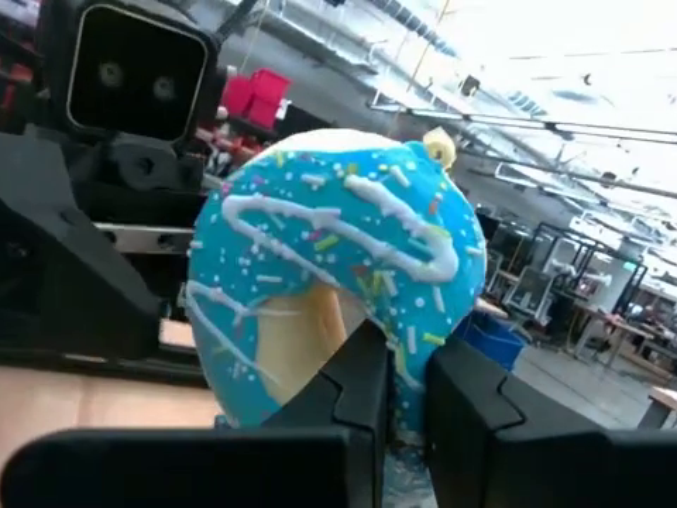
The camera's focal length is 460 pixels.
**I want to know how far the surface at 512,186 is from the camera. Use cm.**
About 542cm.

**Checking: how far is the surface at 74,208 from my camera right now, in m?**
The surface at 74,208 sits about 0.12m away.

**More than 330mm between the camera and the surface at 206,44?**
No.

